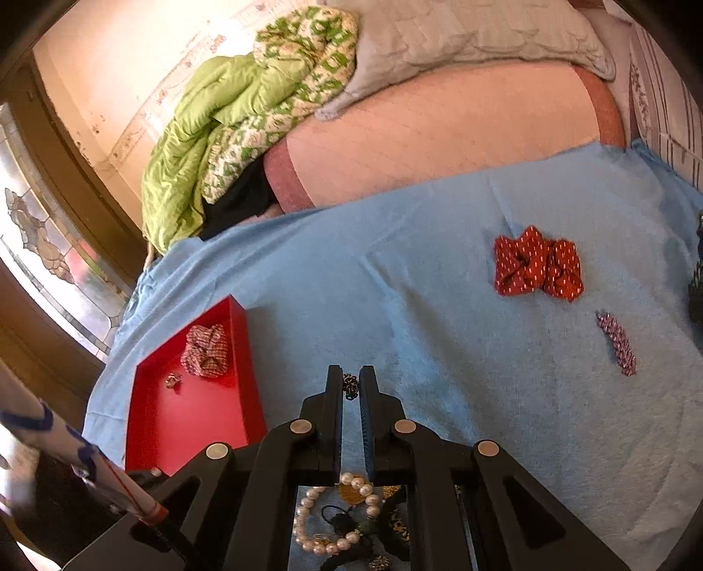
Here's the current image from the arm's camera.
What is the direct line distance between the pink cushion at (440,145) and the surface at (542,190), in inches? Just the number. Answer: 7.8
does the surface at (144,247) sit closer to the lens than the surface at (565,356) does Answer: no
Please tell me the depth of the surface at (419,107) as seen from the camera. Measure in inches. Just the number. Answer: 14.6
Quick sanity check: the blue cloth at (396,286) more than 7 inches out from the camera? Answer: yes
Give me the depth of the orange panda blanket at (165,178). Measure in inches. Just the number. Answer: orange panda blanket not visible
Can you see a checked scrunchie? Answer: yes
